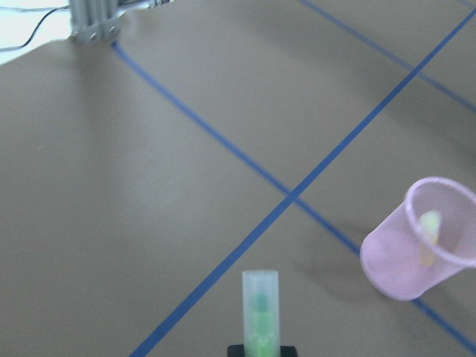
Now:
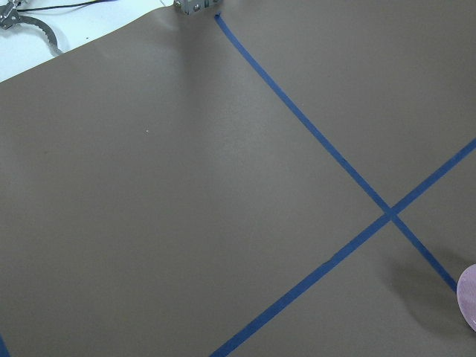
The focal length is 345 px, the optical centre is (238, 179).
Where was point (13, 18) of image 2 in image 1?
out of view
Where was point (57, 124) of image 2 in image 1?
out of view
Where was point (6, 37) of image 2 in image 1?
out of view
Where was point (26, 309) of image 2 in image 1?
out of view
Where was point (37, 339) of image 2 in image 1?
out of view
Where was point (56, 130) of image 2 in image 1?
out of view
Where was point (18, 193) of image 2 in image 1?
out of view
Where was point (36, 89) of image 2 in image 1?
out of view
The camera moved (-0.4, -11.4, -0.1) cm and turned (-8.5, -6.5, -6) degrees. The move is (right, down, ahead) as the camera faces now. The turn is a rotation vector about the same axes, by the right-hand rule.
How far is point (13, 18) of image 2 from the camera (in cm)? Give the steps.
Match in image 1: out of view, so can't triangulate
Depth by eye ≈ 56.3 cm
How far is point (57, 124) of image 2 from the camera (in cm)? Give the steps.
Match in image 1: out of view, so can't triangulate
Depth by eye ≈ 40.1 cm
